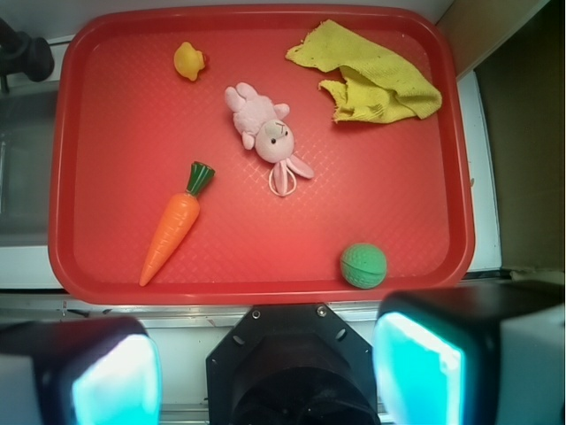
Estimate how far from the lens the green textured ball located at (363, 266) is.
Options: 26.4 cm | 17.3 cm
26.4 cm
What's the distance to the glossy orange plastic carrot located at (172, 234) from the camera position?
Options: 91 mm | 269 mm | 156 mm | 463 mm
269 mm
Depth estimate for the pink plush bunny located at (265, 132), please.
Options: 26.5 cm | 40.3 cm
26.5 cm
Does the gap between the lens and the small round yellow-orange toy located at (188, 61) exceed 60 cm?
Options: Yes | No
No
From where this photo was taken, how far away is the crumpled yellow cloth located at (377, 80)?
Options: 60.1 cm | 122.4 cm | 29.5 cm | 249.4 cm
29.5 cm
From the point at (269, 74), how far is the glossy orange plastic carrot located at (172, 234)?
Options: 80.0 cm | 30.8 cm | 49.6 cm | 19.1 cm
19.1 cm
